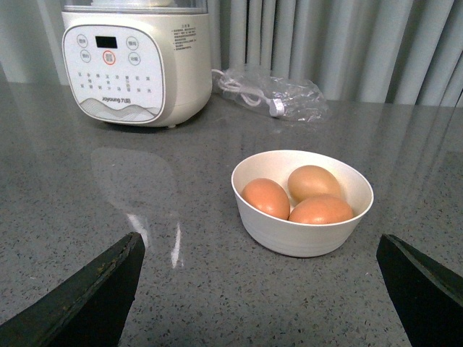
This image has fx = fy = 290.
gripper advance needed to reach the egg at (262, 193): 12.8 centimetres
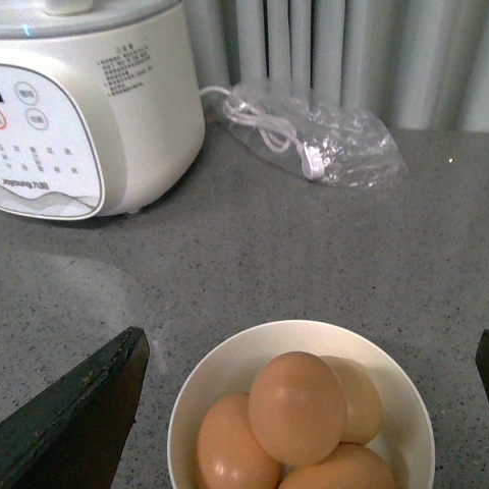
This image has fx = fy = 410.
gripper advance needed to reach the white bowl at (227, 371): 8.1 centimetres
